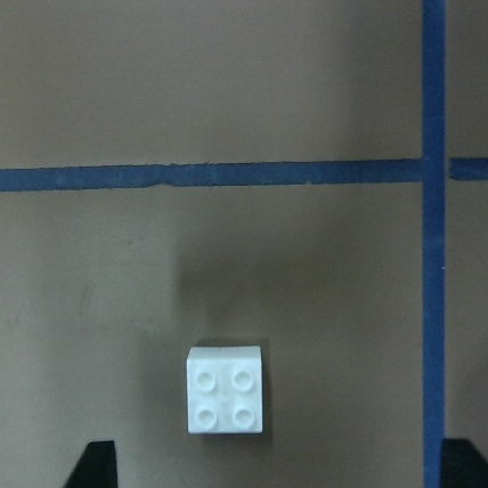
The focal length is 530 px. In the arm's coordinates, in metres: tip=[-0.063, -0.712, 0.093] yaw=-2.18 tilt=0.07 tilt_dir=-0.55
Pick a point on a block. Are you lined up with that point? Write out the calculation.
Block: pixel (222, 373)
Spot straight below the gripper: (269, 372)
Gap right in the image ≈ -0.020 m
Gap up in the image ≈ 0.006 m
Image right, in the arm's axes = (cos(yaw), sin(yaw)) = (cos(-2.18), sin(-2.18)) = (-0.572, -0.820)
Image up, in the arm's axes = (-sin(yaw), cos(yaw)) = (0.820, -0.572)
Move = gap right × image right + gap up × image up = -0.020 × (-0.572, -0.820) + 0.006 × (0.820, -0.572) = (0.016, 0.013) m
Target = tip + move = (-0.063, -0.712) + (0.016, 0.013) = (-0.047, -0.699) m
Length of the move = √(0.016² + 0.013²) = 0.021 m
Lined up (within 0.02 m)? 0.021 ≥ 0.02, so no
